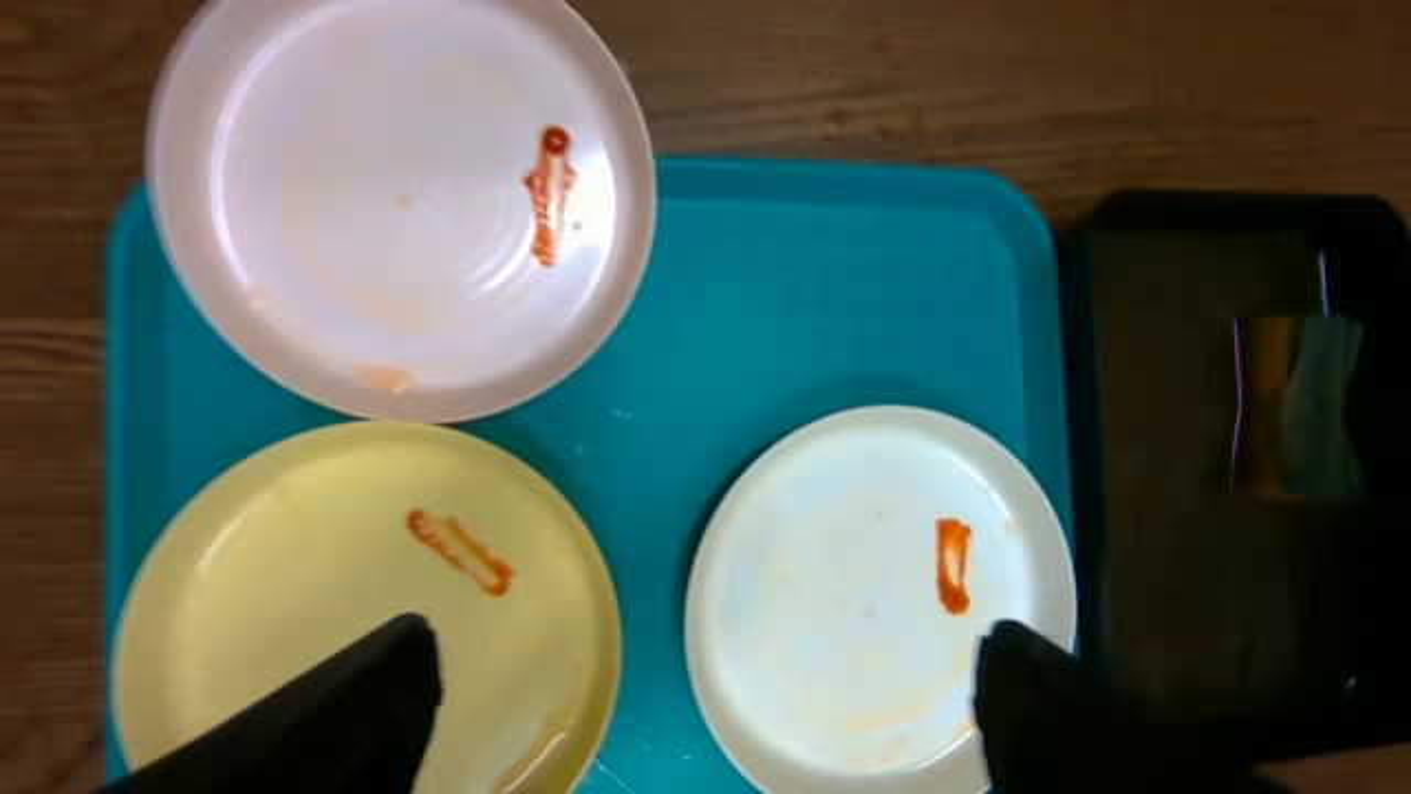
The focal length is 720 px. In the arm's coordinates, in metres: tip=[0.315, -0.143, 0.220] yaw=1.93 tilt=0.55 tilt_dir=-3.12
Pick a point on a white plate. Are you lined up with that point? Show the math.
White plate: at (830, 651)
Going straight down, the gripper lands at: (602, 506)
Gap right in the picture ≈ 0.105 m
Gap up in the picture ≈ -0.067 m
Picture right, in the arm's axes = (cos(yaw), sin(yaw)) = (cos(1.93), sin(1.93)) = (-0.352, 0.936)
Picture up, in the arm's axes = (-sin(yaw), cos(yaw)) = (-0.936, -0.352)
Move = gap right * picture right + gap up * picture up = 0.105 * (-0.352, 0.936) + (-0.067) * (-0.936, -0.352) = (0.026, 0.122) m
Goal = tip + move = (0.315, -0.143) + (0.026, 0.122) = (0.341, -0.021) m
Distance to move = sqrt(0.026^2 + 0.122^2) = 0.125 m
Lined up (within 0.02 m)? 0.125 >= 0.02, so no
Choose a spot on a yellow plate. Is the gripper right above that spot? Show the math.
Yellow plate: at (287, 563)
Going straight down, the gripper lands at: (602, 506)
Gap right in the picture ≈ -0.127 m
Gap up in the picture ≈ -0.023 m
Picture right, in the arm's axes = (cos(yaw), sin(yaw)) = (cos(1.93), sin(1.93)) = (-0.352, 0.936)
Picture up, in the arm's axes = (-sin(yaw), cos(yaw)) = (-0.936, -0.352)
Move = gap right * picture right + gap up * picture up = -0.127 * (-0.352, 0.936) + (-0.023) * (-0.936, -0.352) = (0.066, -0.111) m
Goal = tip + move = (0.315, -0.143) + (0.066, -0.111) = (0.381, -0.254) m
Distance to move = sqrt(0.066^2 + (-0.111)^2) = 0.129 m
Lined up (within 0.02 m)? 0.129 >= 0.02, so no
